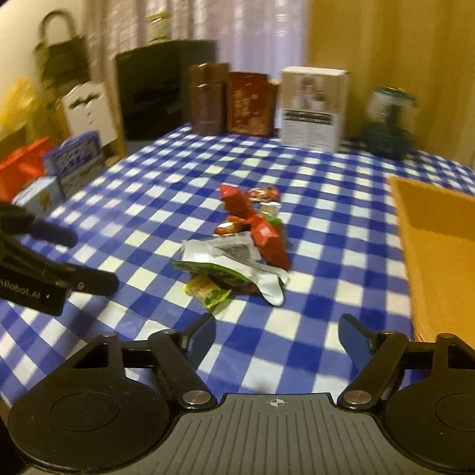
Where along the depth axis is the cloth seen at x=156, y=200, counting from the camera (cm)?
40.7 centimetres
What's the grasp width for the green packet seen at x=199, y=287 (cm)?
2.4 centimetres
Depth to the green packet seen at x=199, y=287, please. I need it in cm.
26.8 centimetres
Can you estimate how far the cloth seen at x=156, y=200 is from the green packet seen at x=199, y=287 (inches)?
8.5 inches
